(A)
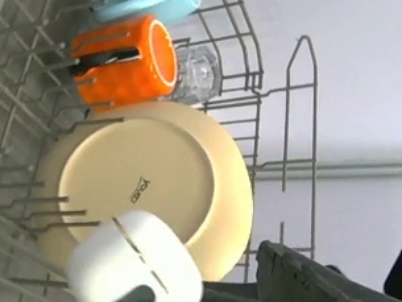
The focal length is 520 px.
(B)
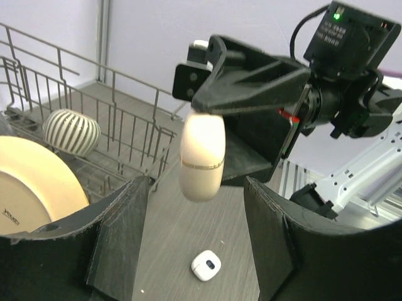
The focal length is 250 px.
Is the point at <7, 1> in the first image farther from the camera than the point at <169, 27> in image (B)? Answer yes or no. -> No
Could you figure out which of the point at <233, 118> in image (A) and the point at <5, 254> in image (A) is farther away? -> point at <233, 118> in image (A)
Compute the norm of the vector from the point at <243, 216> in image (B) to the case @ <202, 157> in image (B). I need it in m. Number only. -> 0.501
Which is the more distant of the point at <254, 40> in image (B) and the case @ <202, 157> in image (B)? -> point at <254, 40> in image (B)
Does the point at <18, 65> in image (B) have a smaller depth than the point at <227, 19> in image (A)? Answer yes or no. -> Yes
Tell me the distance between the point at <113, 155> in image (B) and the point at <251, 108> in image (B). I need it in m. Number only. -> 0.525
